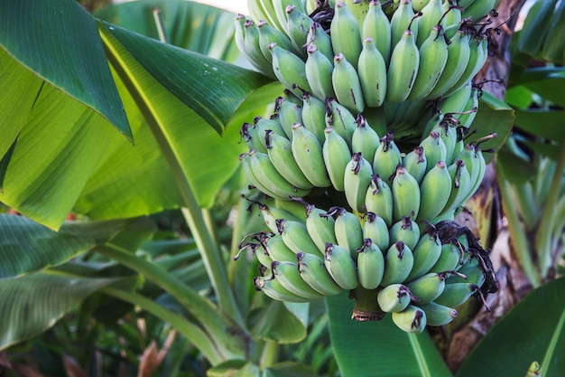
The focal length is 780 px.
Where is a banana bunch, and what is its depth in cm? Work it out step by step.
Position in the image: (371, 263)
Edges: (239, 245), (494, 281)
Apparent size = √((494 - 239)² + (281 - 245)²) = 258 px
Real size ≈ 34.0 cm
Depth = focal length · real size / apparent size = 780 · 34.0 / 258 = 102.8 cm
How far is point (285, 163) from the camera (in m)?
1.082
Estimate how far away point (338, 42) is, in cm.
108.9
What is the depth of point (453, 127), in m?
1.073
